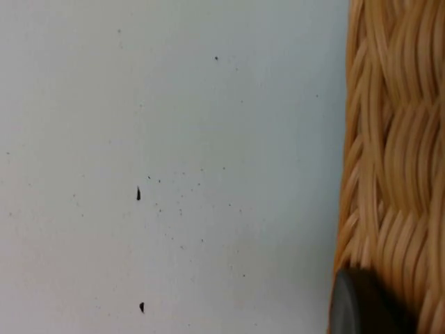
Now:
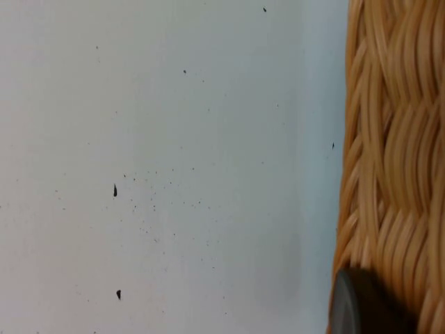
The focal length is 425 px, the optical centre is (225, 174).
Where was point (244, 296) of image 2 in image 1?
[279, 307]
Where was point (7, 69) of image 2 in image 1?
[15, 57]
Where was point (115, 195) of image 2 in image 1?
[138, 199]
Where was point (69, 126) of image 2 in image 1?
[86, 121]
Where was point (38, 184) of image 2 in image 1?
[53, 188]
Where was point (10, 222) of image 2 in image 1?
[22, 231]
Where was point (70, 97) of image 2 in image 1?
[87, 88]
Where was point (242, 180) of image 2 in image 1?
[277, 179]
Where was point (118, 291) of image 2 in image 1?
[141, 304]
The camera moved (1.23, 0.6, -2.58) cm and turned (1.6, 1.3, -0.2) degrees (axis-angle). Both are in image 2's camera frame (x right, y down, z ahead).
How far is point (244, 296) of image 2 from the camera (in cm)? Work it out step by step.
Match in image 1: (279, 307)
Lens distortion: small
Corrected for the turn = (279, 307) rotated by (-1.6, -1.3, 0.2) degrees = (269, 320)
Disparity in x = 269 - 244 = 25 px
Pixels from centre = 269 - 225 = 44 px
Depth = (focal length * move right - pixels from centre * move ahead) / disparity = (425 * 1.23 - 44 * (-2.58)) / 25 = (522.75 - (-113.52)) / 25 = 636.27 / 25 = 25.5 cm
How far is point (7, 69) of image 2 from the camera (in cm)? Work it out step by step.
Match in image 1: (15, 57)
Lens distortion: small
Corrected for the turn = (15, 57) rotated by (-1.6, -1.3, 0.2) degrees = (5, 68)
Disparity in x = 5 - 7 = -2 px, too small to triangulate
Depth by eye ≈ 19.4 cm
